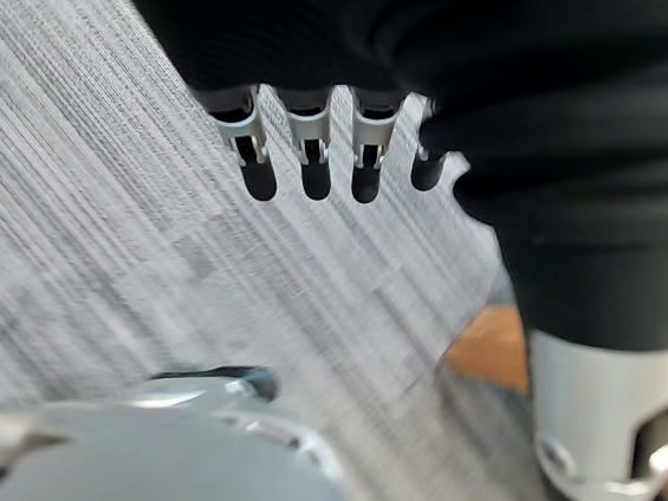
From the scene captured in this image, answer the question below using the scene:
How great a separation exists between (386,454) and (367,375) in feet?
0.460

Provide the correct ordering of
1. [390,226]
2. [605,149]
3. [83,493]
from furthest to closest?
1. [390,226]
2. [83,493]
3. [605,149]

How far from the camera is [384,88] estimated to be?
88 mm

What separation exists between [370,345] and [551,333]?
22.66 inches

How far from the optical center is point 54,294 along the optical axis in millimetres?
477

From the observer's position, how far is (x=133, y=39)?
534 mm

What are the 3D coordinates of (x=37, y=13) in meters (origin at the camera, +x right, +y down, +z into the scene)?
(-0.418, -0.334, 0.496)

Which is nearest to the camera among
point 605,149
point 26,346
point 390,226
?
point 605,149

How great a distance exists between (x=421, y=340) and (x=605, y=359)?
62.1cm

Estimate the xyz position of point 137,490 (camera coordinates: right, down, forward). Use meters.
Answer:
(-0.076, 0.093, 0.138)

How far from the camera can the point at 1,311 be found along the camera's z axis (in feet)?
1.501

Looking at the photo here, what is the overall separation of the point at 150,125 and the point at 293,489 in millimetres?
536

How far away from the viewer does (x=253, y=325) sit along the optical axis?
21.99 inches

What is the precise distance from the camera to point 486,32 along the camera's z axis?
0.048m

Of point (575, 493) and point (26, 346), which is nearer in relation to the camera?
point (575, 493)

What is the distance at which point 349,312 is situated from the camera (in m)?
0.614

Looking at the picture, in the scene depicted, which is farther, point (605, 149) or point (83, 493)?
point (83, 493)

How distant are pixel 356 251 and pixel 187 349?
0.310m

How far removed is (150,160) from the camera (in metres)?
0.529

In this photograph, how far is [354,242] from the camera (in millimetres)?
626

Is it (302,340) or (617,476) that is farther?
(302,340)

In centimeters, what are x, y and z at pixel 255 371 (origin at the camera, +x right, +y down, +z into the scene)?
(-11.8, 18.3, 53.9)

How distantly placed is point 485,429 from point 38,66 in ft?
3.099
